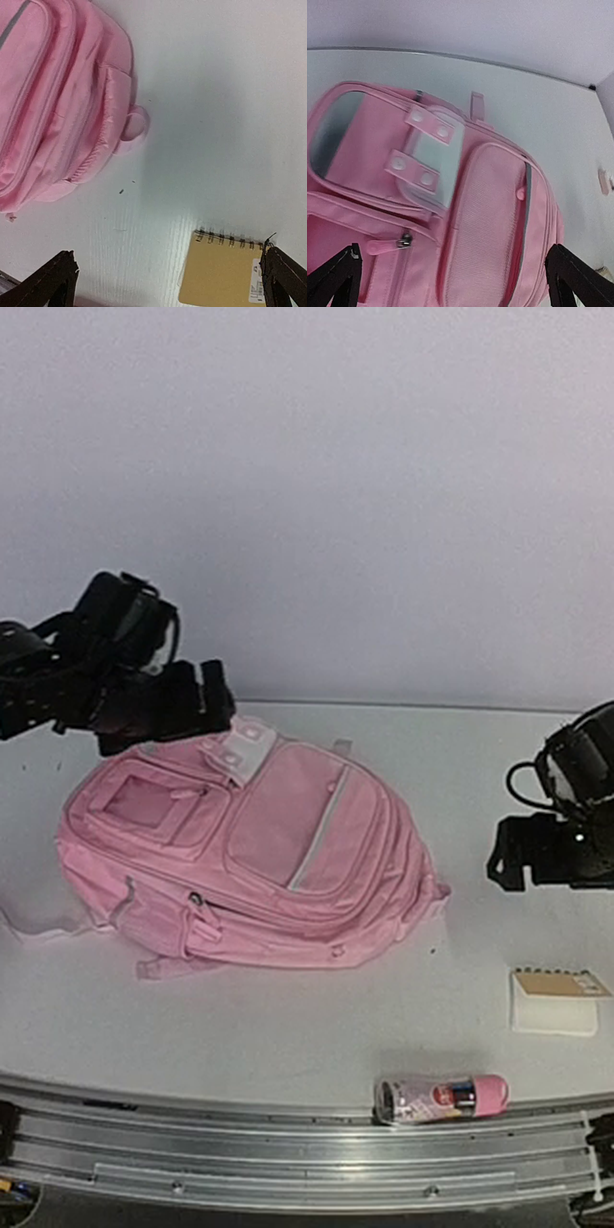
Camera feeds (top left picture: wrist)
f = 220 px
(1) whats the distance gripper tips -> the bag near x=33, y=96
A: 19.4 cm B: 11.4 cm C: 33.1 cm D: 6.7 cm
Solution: A
